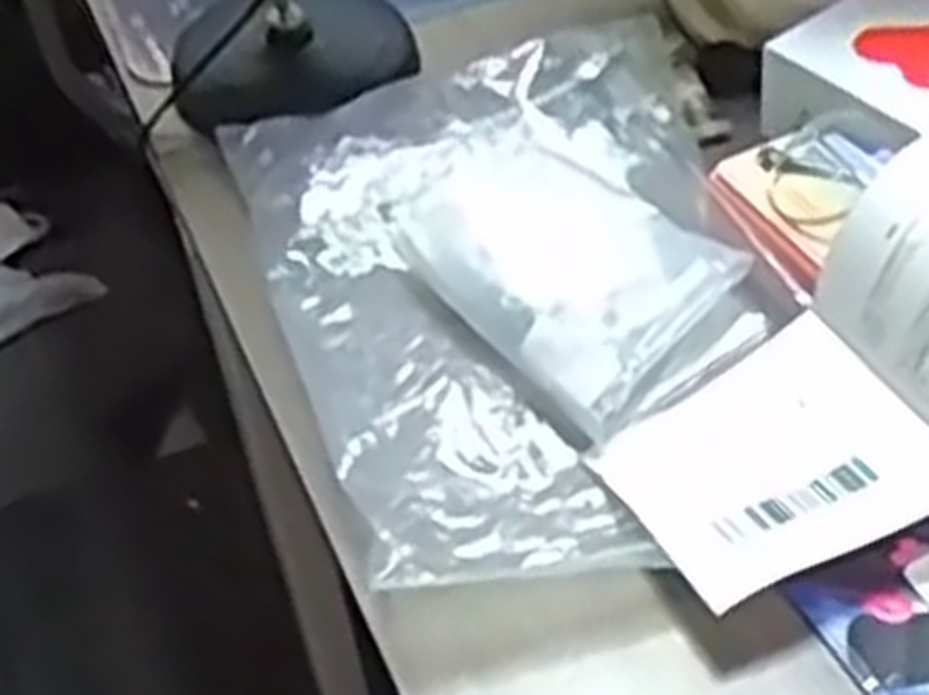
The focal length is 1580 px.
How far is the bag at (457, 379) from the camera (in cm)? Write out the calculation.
Edge pixels: (464, 66), (631, 572)
Physical size ≈ 20.1 cm
Size in pixels = sqrt((631 - 464)^2 + (572 - 66)^2) = 533 px
Depth = focal length * physical size / size in pixels = 1580 * 20.1 / 533 = 59.6 cm
